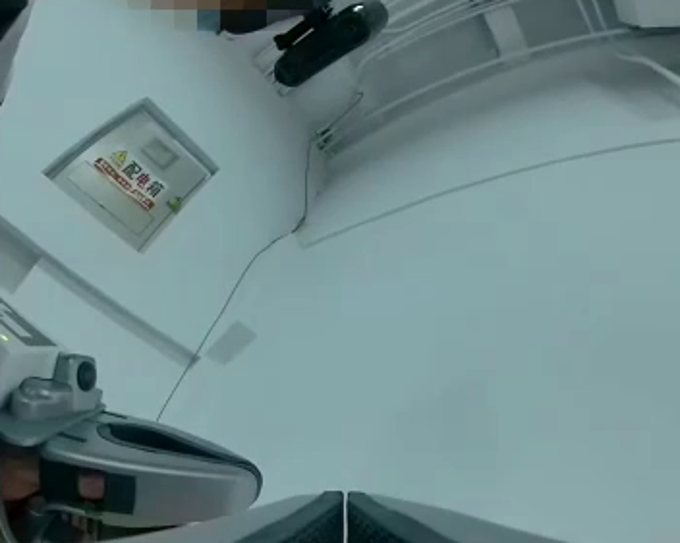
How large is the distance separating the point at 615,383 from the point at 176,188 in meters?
1.46

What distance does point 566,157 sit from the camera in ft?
2.43

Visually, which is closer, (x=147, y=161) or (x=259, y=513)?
(x=259, y=513)

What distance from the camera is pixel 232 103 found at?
1469mm

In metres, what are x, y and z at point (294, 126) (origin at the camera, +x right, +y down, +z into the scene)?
(-0.273, -0.892, 1.782)

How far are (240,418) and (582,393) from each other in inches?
34.00

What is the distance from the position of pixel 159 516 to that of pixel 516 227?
0.81 m

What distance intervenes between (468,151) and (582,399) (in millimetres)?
993

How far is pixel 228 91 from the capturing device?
1465mm

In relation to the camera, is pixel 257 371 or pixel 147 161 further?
pixel 147 161

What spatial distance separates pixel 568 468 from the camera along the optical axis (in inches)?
11.10

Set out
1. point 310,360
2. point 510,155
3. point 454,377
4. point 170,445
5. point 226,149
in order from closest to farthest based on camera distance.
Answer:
point 170,445 → point 454,377 → point 310,360 → point 510,155 → point 226,149

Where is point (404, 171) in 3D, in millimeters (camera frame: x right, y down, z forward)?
(274, -441, 1274)

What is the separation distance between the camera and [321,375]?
71.3 cm

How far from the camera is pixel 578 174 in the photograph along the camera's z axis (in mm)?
669

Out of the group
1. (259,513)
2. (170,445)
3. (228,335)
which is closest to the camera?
(259,513)

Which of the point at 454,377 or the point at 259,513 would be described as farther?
the point at 454,377

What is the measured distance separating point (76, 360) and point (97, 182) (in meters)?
1.14

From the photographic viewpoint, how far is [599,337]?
385 millimetres

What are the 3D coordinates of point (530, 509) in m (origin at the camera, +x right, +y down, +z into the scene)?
(0.271, 0.314, 0.272)

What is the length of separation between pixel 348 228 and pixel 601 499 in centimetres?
112.0

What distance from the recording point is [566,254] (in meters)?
0.54

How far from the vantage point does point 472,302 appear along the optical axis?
23.53 inches
